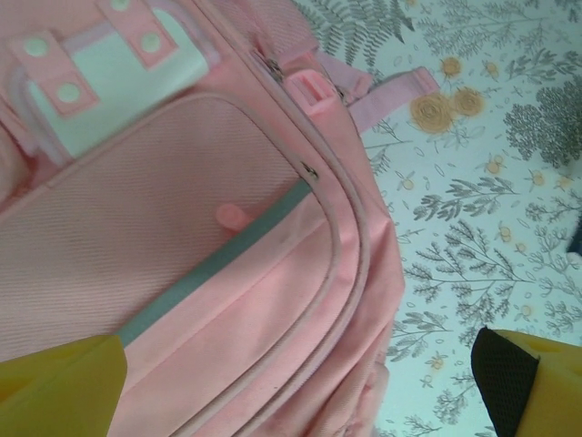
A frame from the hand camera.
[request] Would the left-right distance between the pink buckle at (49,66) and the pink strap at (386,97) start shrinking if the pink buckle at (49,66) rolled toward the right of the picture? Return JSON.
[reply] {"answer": "yes"}
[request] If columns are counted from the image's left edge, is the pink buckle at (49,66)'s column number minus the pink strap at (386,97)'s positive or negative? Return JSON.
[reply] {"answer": "negative"}
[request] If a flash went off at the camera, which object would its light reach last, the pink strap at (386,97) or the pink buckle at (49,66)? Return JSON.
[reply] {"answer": "the pink strap"}
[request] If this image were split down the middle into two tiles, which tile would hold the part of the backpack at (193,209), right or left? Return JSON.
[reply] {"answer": "left"}
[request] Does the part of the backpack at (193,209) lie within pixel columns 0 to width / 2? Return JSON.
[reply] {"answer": "yes"}
